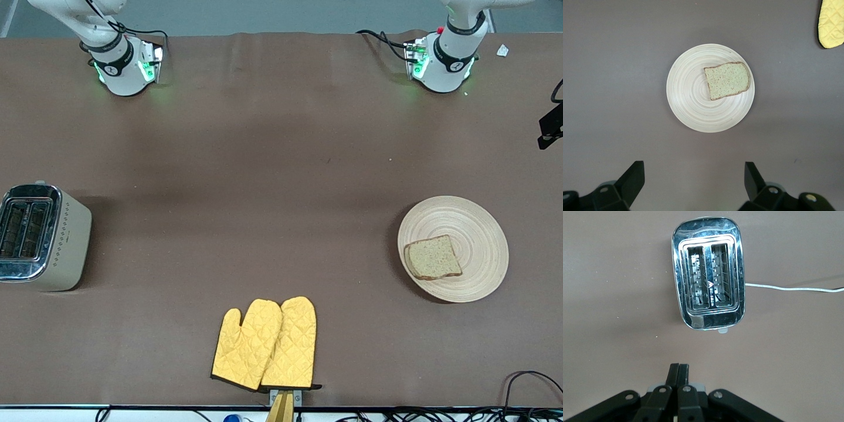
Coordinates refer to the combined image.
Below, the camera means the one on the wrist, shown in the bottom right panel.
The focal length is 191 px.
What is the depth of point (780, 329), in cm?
63.8
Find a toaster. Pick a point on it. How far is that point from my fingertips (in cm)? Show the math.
Where the fingertips would meet: pixel (679, 374), depth: about 16.4 cm
Toaster: pixel (708, 319), depth: about 43.9 cm
Ahead = object depth - fingertip depth = 43.9 - 16.4 = 27.5 cm
Right of the fingertips: about 4.8 cm
Down from the fingertips: about -2.7 cm
Straight-line distance = sqrt(ahead^2 + right^2 + down^2) = sqrt(27.5^2 + 4.8^2 + (-2.7)^2) = 28.0 cm
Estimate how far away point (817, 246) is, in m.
0.58
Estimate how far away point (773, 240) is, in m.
0.57
